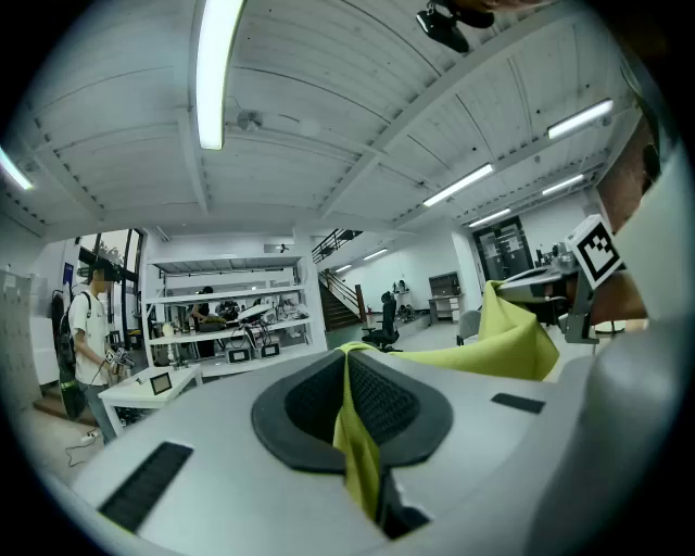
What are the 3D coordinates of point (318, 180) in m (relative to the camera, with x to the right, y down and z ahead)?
(-0.369, -1.303, 2.126)

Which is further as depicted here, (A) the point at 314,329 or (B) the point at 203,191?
(A) the point at 314,329

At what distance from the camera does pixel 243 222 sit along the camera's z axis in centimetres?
227.0

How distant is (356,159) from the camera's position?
183.0cm

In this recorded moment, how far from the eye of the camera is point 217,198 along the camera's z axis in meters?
1.883

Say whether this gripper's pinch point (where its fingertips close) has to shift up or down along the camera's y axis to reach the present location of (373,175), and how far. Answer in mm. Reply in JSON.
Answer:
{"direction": "up", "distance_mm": 1483}

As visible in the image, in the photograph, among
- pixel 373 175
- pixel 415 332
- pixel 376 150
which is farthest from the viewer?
pixel 415 332

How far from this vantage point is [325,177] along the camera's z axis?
2.090m

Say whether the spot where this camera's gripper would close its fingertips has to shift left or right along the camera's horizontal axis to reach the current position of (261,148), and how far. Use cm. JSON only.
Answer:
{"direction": "left", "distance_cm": 89.4}

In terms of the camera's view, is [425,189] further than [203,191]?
Yes

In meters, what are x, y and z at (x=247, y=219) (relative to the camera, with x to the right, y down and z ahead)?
(-1.505, -0.811, 2.236)

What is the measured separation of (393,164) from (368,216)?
1.536m

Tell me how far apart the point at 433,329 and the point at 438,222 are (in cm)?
288.7

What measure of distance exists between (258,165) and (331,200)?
120.1cm

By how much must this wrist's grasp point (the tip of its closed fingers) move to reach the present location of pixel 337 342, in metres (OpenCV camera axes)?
(-0.165, 1.401, 3.106)

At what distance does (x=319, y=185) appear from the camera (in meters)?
2.224

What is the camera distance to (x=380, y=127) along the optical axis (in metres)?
1.408

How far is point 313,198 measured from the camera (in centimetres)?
251.8

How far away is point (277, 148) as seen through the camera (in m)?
1.436

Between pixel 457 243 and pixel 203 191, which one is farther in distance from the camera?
pixel 457 243

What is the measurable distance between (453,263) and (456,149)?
289.6 centimetres

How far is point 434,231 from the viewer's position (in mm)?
4188

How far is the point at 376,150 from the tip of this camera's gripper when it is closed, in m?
1.919

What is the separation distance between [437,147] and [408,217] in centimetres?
193.0

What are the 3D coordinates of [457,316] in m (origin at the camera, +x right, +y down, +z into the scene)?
(2.772, 1.086, 3.472)

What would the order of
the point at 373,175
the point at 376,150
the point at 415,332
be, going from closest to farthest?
the point at 376,150
the point at 373,175
the point at 415,332

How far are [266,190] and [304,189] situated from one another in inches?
21.90
